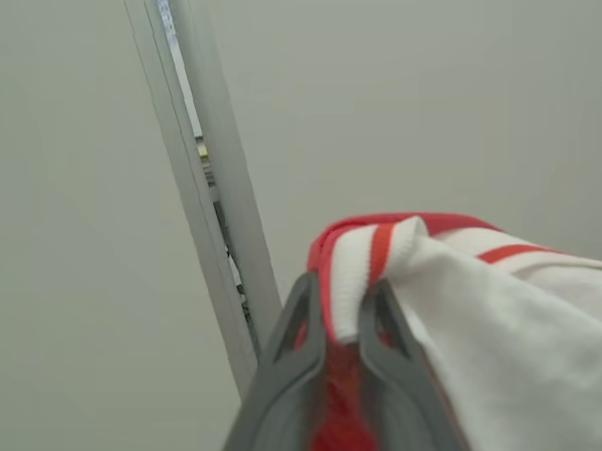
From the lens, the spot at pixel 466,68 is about 60.2 centimetres away.
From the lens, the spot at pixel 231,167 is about 53.3 centimetres away.
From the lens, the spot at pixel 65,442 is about 49.5 centimetres away.
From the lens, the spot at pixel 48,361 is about 48.5 centimetres away.
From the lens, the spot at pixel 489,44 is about 60.9 centimetres away.
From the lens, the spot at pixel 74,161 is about 48.1 centimetres away.
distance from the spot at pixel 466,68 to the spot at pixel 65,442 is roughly 60.9 centimetres
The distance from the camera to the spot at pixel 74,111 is 47.7 centimetres.
